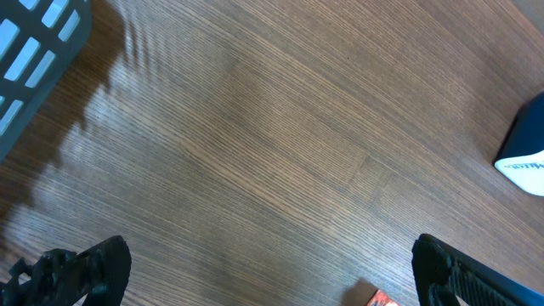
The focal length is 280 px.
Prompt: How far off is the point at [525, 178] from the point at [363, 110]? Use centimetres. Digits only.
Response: 22.3

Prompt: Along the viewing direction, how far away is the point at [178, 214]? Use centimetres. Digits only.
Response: 24.5

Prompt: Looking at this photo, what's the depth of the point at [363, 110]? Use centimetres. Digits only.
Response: 29.5

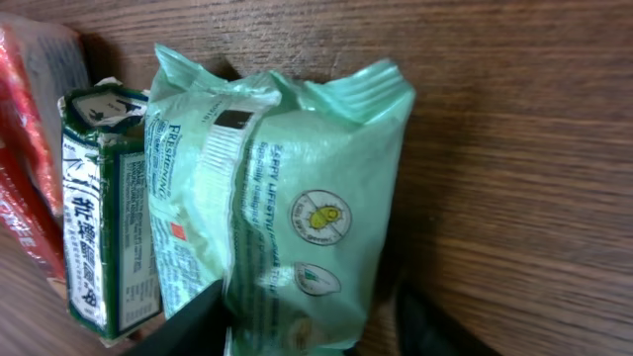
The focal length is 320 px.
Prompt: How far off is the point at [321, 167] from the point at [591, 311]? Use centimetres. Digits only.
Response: 7.3

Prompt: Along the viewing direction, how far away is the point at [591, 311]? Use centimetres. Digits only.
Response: 7.6

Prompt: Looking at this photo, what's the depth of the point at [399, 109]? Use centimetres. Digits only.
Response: 6.9

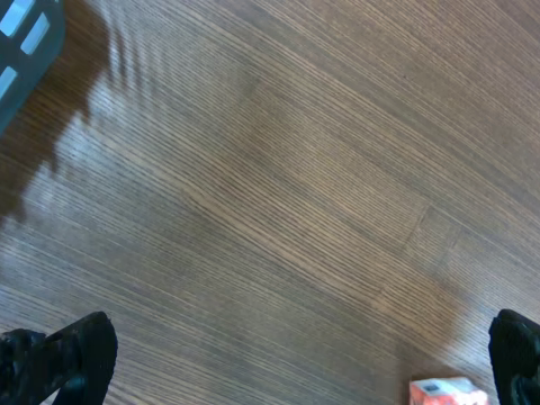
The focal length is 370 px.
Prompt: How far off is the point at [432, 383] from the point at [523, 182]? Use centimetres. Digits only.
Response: 18.9

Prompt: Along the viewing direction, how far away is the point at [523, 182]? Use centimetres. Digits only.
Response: 30.0

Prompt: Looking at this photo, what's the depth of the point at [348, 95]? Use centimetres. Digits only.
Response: 27.4

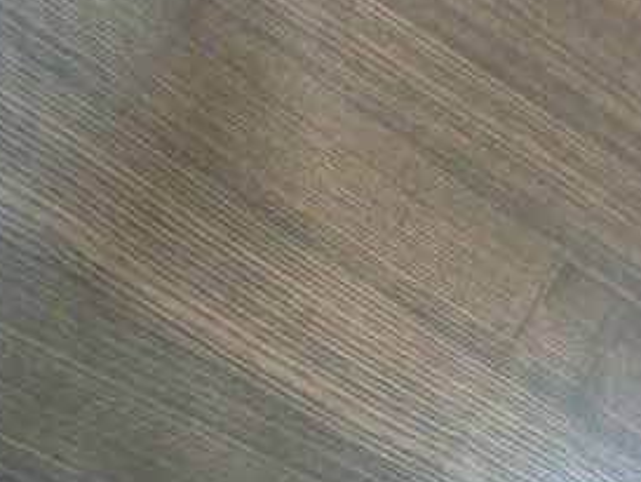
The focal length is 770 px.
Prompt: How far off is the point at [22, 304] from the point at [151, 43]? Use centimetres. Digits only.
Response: 9.6

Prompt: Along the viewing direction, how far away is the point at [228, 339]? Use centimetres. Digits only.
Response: 26.0

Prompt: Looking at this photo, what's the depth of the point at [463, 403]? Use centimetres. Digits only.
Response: 28.4

